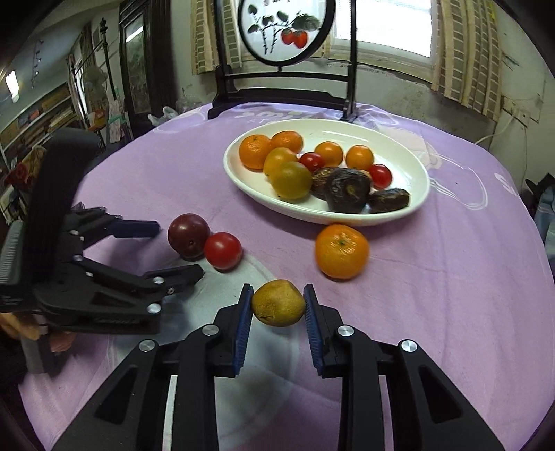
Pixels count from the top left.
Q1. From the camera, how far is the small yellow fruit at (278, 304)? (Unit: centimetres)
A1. approximately 10.2 centimetres

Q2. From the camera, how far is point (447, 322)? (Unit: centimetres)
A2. approximately 12.4 centimetres

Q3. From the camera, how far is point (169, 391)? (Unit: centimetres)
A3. approximately 9.8 centimetres

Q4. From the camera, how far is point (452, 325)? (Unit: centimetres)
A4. approximately 12.1 centimetres

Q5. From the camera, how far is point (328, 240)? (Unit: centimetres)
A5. approximately 15.8 centimetres

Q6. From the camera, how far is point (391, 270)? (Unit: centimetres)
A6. approximately 16.5 centimetres

